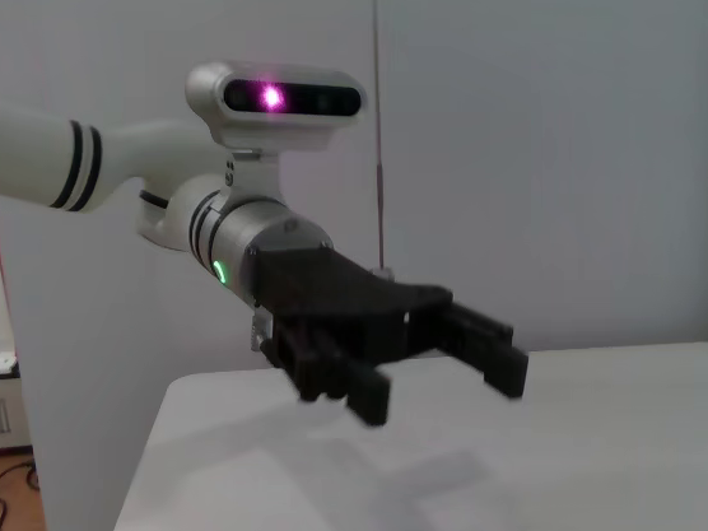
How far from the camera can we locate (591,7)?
732mm

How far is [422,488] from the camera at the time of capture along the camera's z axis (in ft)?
1.86

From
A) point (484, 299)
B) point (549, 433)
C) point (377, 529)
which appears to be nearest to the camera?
point (377, 529)

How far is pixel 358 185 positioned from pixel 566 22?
0.26m

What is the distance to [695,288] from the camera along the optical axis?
0.82 m

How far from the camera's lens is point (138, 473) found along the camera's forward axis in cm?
59.6

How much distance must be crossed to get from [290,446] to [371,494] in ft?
0.32

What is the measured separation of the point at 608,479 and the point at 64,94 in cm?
59.4

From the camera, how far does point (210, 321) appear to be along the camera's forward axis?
821 mm

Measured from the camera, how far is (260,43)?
0.74 meters

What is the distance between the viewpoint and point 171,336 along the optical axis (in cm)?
82.4

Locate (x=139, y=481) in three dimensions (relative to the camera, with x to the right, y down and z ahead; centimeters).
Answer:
(-15.9, 16.1, 58.4)

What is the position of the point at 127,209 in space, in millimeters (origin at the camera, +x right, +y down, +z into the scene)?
(-227, -57, 786)

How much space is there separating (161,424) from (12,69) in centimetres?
36.5

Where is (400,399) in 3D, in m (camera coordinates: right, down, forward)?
(0.043, 0.125, 0.719)

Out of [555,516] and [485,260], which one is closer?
[555,516]

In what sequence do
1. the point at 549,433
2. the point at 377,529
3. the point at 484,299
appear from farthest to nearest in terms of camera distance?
the point at 484,299, the point at 549,433, the point at 377,529

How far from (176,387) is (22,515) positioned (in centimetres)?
127.7

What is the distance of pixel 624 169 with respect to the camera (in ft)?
2.57

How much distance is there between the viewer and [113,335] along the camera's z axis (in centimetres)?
82.2

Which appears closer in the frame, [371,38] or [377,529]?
[377,529]

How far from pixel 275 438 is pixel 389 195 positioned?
277 mm
